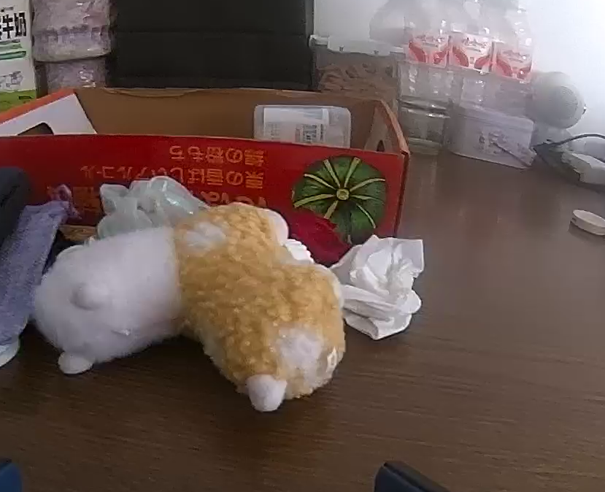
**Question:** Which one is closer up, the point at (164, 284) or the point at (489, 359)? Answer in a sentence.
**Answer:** The point at (164, 284) is the nearer one.

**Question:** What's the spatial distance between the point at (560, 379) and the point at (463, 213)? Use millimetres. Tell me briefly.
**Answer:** Best guess: 227 mm.

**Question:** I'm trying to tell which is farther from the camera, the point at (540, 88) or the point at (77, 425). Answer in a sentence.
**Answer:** The point at (540, 88), it's more distant.

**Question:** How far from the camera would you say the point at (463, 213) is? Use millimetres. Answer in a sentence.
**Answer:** I'd estimate 462 mm.

